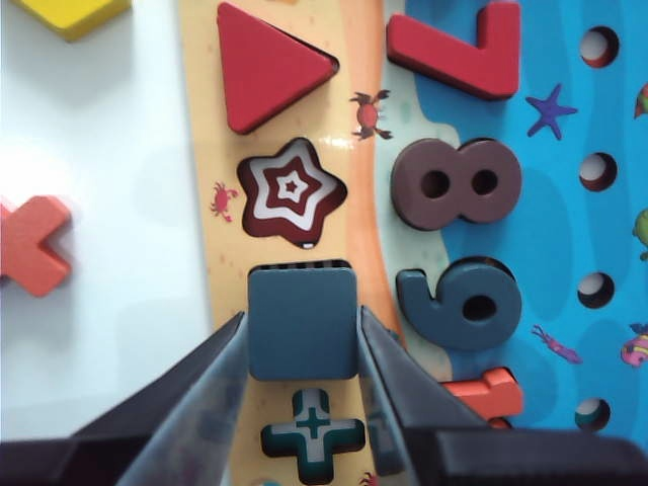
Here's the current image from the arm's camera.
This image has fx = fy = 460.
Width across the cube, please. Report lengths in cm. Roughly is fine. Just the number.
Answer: 3
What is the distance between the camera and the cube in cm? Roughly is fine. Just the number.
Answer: 13
